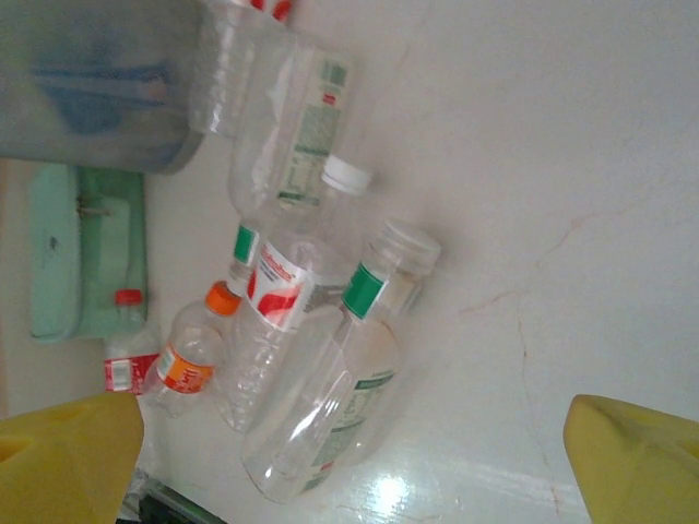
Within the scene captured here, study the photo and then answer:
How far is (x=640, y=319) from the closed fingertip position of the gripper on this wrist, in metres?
0.176

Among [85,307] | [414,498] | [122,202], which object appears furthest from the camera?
[122,202]

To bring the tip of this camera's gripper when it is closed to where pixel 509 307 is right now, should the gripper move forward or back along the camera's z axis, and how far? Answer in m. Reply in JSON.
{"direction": "forward", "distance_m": 0.151}

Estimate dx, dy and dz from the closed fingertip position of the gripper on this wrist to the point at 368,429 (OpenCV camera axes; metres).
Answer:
(0.014, 0.089, 0.218)

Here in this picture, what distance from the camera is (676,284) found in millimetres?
193

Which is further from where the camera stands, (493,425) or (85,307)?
(85,307)

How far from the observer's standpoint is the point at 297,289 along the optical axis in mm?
284

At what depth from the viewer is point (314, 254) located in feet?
0.924

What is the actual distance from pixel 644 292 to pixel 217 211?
38.5 cm

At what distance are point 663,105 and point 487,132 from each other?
0.086 metres

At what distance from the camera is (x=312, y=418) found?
0.880 ft

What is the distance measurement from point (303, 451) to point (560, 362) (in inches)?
6.47

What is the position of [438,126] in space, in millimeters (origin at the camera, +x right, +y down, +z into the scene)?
(59, -88, 278)

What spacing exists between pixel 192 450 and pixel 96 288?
0.226 meters

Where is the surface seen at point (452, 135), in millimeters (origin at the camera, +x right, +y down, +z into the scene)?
(67, -80, 271)

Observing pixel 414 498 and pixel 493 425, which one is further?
pixel 414 498

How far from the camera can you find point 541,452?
231mm

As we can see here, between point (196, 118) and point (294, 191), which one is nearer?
point (294, 191)

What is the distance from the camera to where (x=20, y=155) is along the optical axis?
41.3cm

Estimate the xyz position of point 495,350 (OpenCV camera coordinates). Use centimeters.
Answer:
(8.6, 5.2, 25.0)

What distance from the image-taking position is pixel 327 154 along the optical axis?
1.060ft

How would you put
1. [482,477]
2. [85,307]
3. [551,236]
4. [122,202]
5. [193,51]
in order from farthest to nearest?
[122,202], [85,307], [193,51], [482,477], [551,236]

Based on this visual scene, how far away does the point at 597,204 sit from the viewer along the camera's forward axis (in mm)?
215

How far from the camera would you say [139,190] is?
0.575 meters

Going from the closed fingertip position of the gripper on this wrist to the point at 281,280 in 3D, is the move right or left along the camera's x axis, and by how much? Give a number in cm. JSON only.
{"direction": "left", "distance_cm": 4.5}

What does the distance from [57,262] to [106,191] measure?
123mm

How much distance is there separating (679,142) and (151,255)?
0.558m
